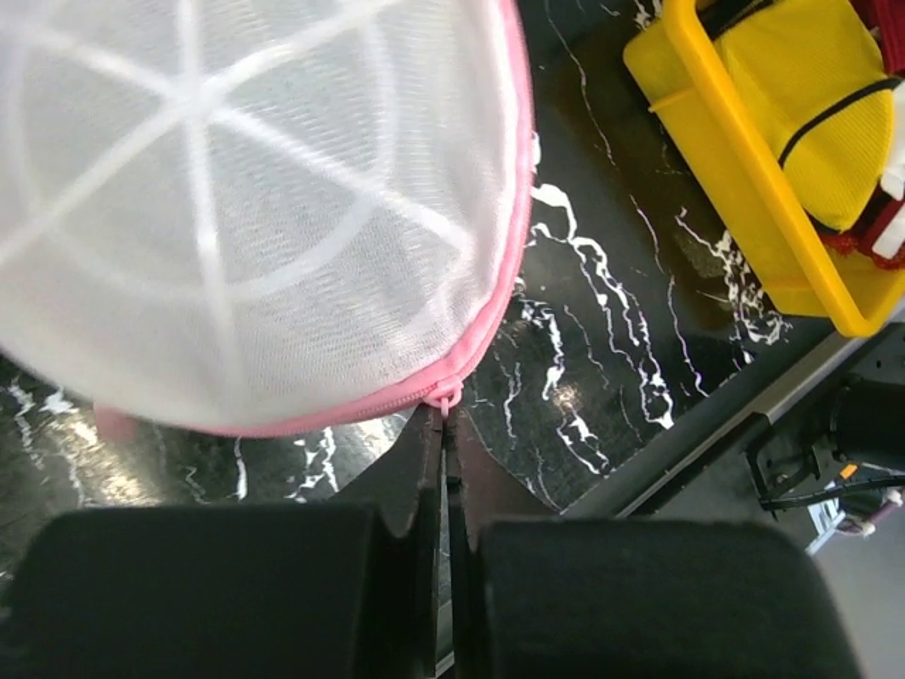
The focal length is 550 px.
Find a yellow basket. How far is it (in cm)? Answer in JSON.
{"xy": [673, 62], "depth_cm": 30.3}
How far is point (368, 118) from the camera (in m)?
0.134
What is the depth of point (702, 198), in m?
0.366
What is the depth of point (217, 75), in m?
0.130
